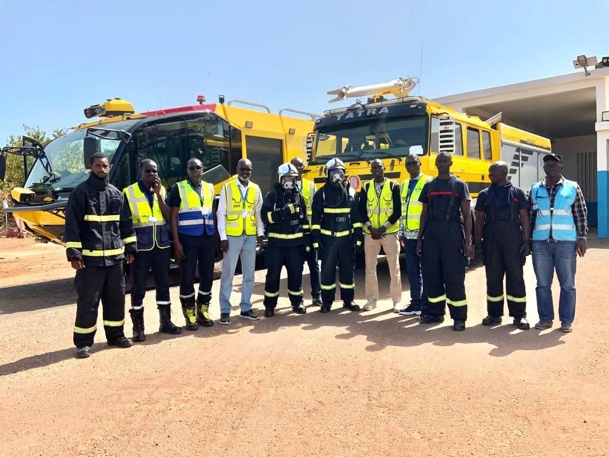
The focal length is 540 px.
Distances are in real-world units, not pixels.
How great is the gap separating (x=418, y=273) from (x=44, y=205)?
221 inches

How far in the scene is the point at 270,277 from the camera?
661 centimetres

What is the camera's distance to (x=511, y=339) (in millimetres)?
5375

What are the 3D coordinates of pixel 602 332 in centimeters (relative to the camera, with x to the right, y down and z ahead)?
(304, 106, 551)

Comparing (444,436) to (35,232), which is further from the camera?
(35,232)

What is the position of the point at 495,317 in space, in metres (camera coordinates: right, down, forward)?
(2.14, 0.99, 6.02)

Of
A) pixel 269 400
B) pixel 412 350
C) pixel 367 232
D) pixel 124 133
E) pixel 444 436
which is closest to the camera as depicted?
pixel 444 436

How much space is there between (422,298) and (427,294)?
160mm

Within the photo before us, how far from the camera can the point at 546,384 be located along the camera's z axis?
4137mm

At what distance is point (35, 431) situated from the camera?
3.60 meters

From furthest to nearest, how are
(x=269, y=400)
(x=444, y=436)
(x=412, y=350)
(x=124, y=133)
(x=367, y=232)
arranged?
(x=124, y=133) → (x=367, y=232) → (x=412, y=350) → (x=269, y=400) → (x=444, y=436)

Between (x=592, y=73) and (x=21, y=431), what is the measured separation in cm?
1755

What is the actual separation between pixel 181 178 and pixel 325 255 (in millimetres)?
3256

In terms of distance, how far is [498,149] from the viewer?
1018 centimetres

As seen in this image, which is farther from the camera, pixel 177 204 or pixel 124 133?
pixel 124 133

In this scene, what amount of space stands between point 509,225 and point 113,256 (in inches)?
162

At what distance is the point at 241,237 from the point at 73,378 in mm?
2433

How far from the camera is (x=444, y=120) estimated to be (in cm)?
812

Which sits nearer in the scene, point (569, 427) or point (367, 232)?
point (569, 427)

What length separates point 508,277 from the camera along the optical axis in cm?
594

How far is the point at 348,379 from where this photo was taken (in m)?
4.34

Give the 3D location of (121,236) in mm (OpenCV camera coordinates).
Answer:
(-1839, 82, 5422)

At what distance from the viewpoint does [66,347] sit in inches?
217
